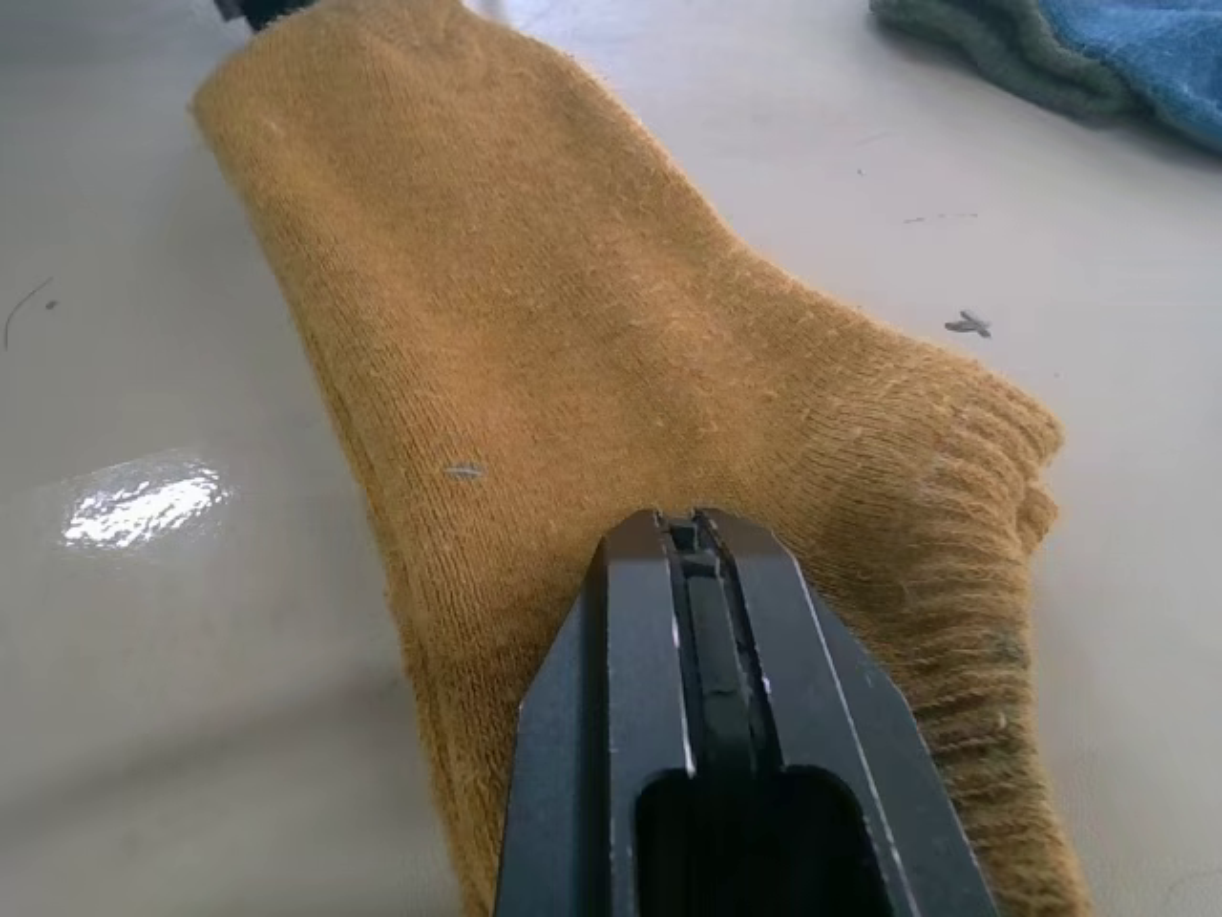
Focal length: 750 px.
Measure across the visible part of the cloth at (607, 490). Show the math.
True size ≈ 8.5 cm
Edge pixels: (386, 567), (975, 364)
Size in pixels = √((975 - 386)² + (567 - 364)²) = 623 px
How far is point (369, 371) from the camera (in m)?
0.11
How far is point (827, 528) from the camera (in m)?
0.10
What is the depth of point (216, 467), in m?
0.11
